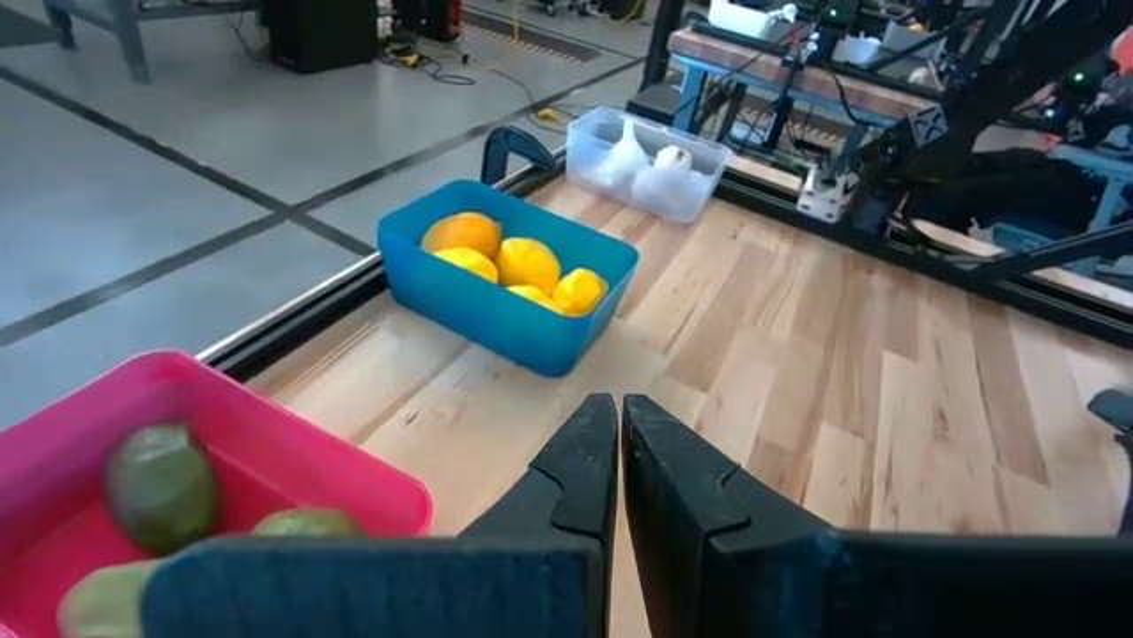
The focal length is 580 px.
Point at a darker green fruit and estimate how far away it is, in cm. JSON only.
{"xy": [163, 498], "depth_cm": 26.8}
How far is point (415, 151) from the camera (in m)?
2.722
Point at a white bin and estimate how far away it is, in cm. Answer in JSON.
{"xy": [678, 201], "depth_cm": 67.3}
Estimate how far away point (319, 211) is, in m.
2.175
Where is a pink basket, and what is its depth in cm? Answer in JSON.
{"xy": [285, 466], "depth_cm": 31.1}
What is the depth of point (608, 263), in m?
0.494
